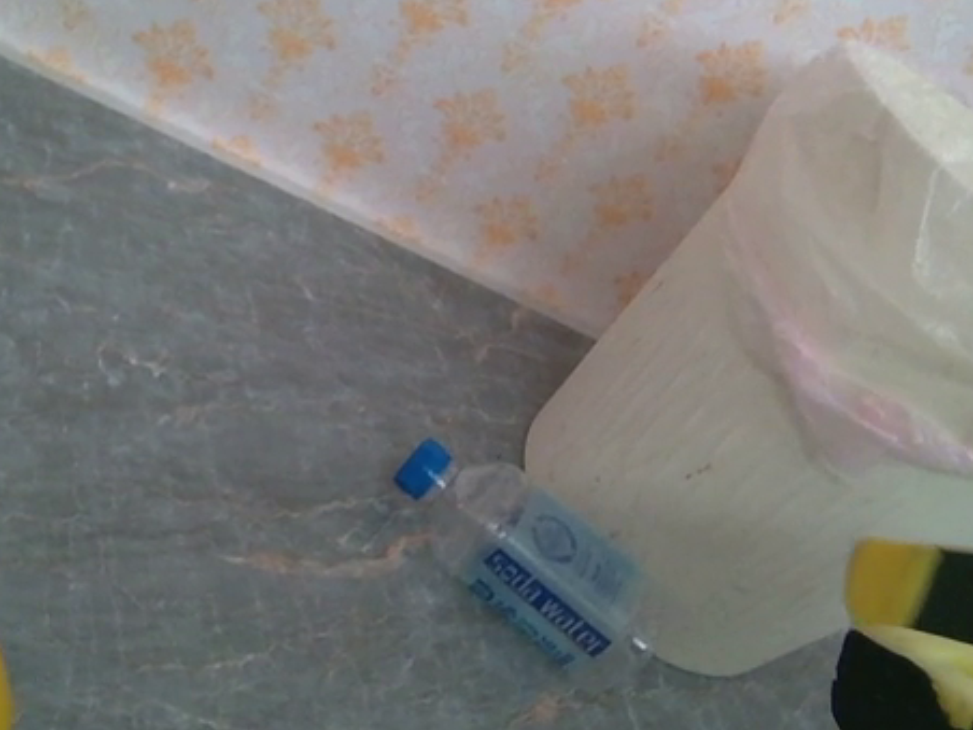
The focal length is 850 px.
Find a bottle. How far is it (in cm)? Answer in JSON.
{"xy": [509, 541], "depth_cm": 43.4}
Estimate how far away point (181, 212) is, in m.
0.556
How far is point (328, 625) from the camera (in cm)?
41.1
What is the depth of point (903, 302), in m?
0.340
